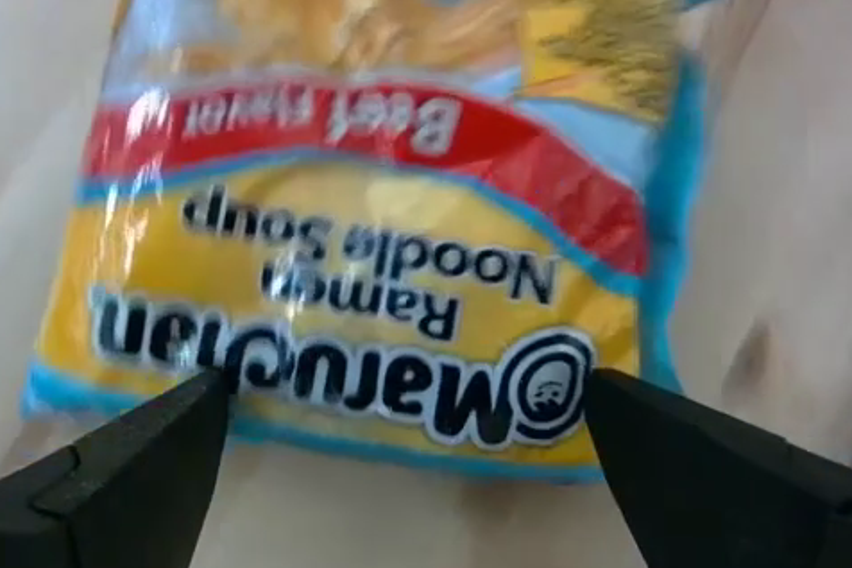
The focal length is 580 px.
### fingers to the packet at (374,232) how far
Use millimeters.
31 mm

